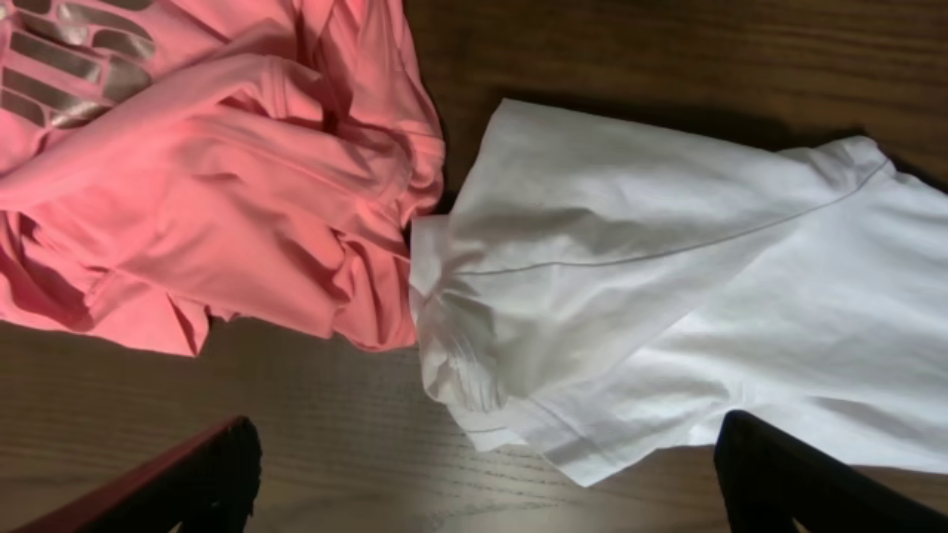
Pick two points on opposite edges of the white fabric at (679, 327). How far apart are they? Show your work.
Physical span ≈ 16.0 cm
Opposite edges: (679, 132), (679, 444)
Span in pixels = 444 − 132 = 312 px
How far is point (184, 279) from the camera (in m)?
0.238
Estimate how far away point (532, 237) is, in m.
0.219
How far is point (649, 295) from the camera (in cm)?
22.3
